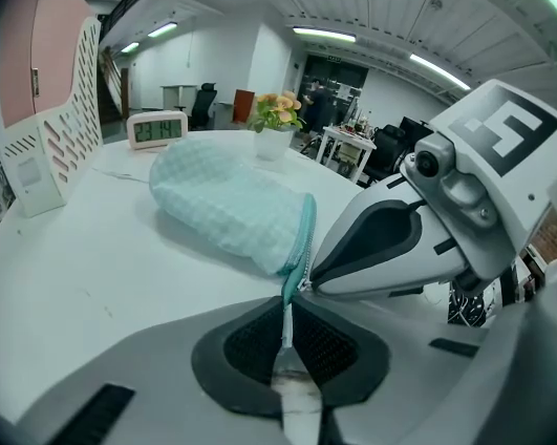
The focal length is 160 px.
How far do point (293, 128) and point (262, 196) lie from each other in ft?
0.74

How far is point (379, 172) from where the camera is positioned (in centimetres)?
183.9

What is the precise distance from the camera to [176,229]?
144 mm

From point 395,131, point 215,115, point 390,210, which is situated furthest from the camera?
point 215,115

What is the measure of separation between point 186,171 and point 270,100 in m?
0.25

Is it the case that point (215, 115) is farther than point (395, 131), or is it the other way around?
point (215, 115)

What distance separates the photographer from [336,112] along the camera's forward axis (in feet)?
5.67

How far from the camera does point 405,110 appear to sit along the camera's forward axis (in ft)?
9.38

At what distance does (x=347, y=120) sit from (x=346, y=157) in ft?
2.24

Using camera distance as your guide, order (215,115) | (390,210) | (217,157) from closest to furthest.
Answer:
1. (390,210)
2. (217,157)
3. (215,115)

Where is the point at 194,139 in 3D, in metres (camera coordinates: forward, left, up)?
(0.149, 0.092, 0.090)

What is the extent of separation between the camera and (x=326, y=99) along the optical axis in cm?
258.6

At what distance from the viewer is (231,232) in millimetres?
123

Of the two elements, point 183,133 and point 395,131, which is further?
point 395,131

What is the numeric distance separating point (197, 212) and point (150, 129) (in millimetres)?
316

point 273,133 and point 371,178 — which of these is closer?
point 273,133

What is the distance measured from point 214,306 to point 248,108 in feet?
10.72

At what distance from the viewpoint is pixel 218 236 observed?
12.2 centimetres

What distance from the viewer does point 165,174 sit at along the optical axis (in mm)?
127

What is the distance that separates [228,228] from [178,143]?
0.342 feet

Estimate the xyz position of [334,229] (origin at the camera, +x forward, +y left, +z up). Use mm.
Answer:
(125, -46, -6)

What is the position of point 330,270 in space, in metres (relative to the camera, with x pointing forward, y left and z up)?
(0.111, -0.039, -0.036)

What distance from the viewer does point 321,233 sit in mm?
185
